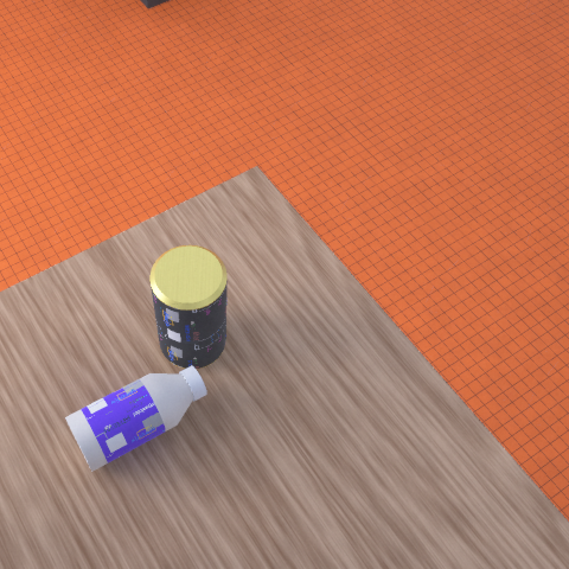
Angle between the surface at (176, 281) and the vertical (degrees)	90 degrees
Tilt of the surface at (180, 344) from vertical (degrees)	0 degrees
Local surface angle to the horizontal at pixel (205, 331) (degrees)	90 degrees
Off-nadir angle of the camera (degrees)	33 degrees
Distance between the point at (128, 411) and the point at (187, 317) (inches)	3.8 inches
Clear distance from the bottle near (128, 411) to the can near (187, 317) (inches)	0.4 inches
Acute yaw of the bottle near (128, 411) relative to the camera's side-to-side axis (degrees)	33 degrees
